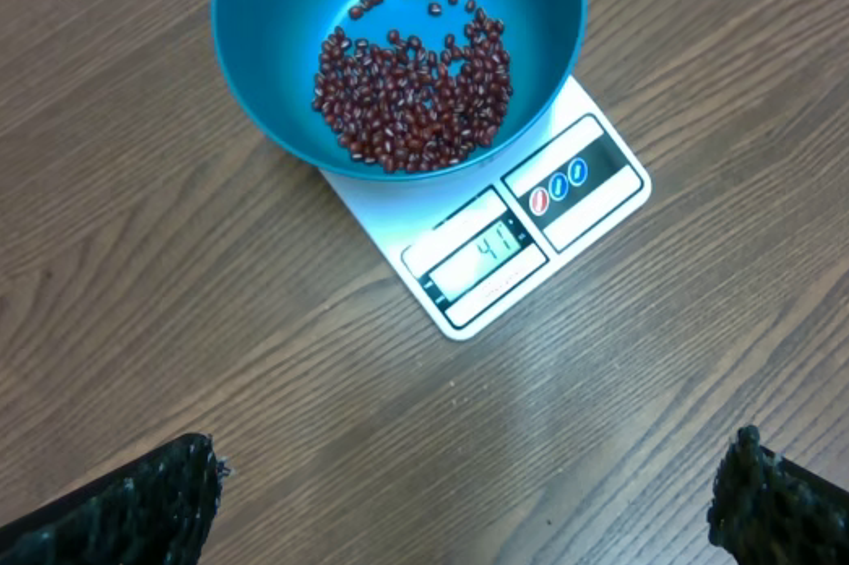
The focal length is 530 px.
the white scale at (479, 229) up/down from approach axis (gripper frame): 4 centimeters down
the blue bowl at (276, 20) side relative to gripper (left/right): left
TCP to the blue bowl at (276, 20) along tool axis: 23 centimeters
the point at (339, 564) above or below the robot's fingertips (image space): below
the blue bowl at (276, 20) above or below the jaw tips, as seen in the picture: above
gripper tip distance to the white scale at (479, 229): 22 centimeters
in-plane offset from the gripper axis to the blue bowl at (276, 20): 10 centimeters left, 7 centimeters up
